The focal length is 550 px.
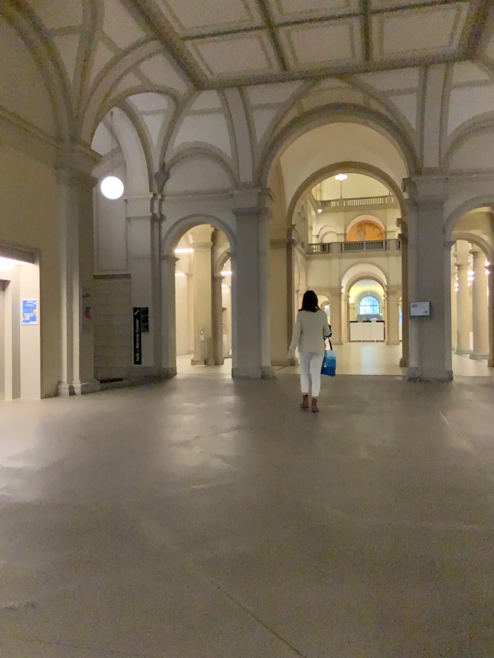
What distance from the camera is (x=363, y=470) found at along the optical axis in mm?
4367

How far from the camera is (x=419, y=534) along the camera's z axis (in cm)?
305

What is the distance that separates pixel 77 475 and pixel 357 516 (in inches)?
88.3

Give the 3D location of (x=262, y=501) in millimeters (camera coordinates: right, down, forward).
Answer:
(97, 1168, 3660)

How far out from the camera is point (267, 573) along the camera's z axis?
2.60 m

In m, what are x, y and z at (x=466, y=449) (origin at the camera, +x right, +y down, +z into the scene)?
(1.96, 1.11, 4.93)

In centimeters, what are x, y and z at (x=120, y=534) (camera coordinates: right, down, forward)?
(-72, 118, 310)

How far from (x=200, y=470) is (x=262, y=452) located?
0.75 metres

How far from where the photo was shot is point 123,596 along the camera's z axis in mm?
2393

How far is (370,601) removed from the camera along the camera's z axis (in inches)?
91.8

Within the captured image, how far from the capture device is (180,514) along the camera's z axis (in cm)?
343

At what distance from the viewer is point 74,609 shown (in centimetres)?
230

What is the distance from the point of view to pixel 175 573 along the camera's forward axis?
8.57 feet

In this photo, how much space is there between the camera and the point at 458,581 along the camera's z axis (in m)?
2.51
